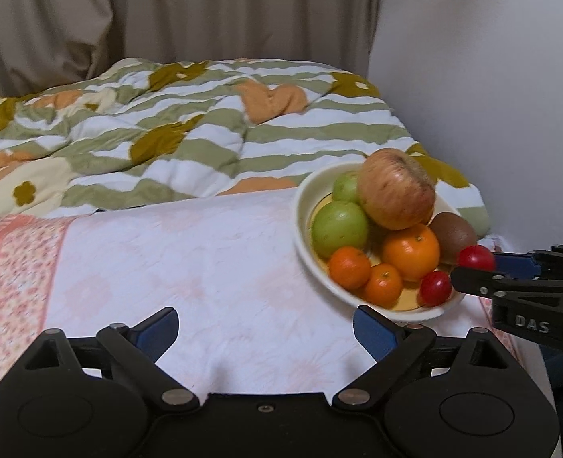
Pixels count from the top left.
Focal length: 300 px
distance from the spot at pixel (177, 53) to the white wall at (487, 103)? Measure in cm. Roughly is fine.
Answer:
Estimated: 124 centimetres.
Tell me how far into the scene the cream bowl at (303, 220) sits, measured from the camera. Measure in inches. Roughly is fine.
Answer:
Looks like 12 inches.
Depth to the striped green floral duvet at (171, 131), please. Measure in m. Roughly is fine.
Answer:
It's about 0.67 metres away.
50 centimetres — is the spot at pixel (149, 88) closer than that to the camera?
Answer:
no
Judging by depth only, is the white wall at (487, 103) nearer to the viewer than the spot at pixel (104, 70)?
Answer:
yes
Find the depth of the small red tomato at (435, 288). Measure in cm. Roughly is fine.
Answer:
It's roughly 24 centimetres from the lens.
